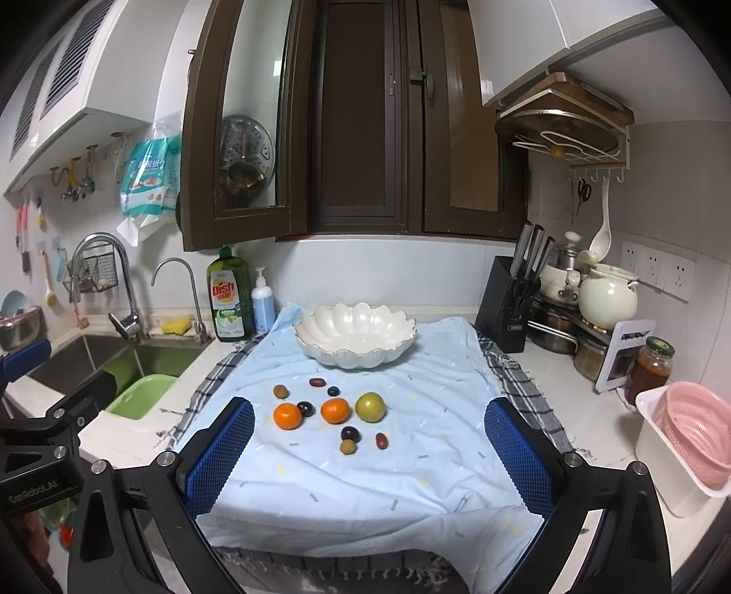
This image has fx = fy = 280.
the depth move for the light blue towel at [440, 491] to reach the bowl at [361, 337], relative to the camera, is farther
With the bowl at [361, 337] as reference, camera depth of the green fruit at [369, 407]: closer.
The bowl at [361, 337] is the target; the vertical direction the light blue towel at [440, 491] needs to travel in the image is up.
